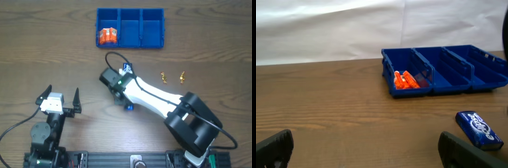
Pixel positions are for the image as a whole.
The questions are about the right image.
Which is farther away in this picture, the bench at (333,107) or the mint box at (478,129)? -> bench
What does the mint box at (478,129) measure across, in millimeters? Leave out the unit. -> 44
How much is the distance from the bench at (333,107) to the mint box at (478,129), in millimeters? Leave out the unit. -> 300
